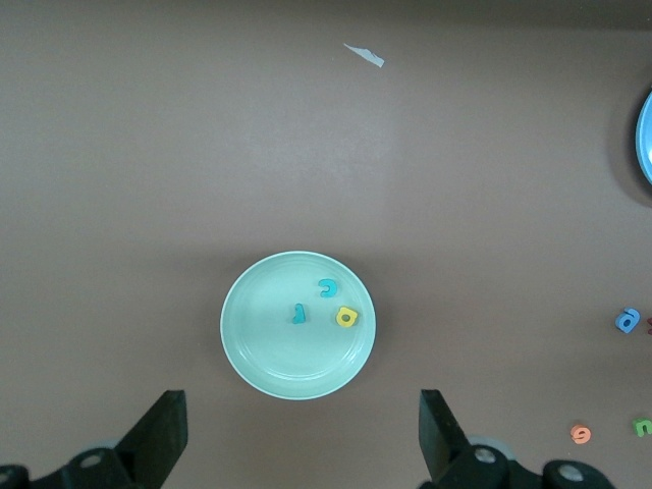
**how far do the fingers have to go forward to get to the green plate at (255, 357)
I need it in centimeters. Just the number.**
34.7

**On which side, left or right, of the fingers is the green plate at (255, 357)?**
left

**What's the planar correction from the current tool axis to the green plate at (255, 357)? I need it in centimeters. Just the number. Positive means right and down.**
[-8.8, 11.1]

